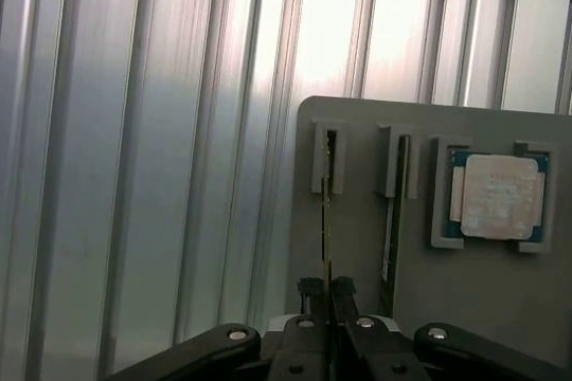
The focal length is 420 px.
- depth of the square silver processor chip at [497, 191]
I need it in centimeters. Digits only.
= 21.4
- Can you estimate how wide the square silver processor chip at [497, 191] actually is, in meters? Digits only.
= 0.048
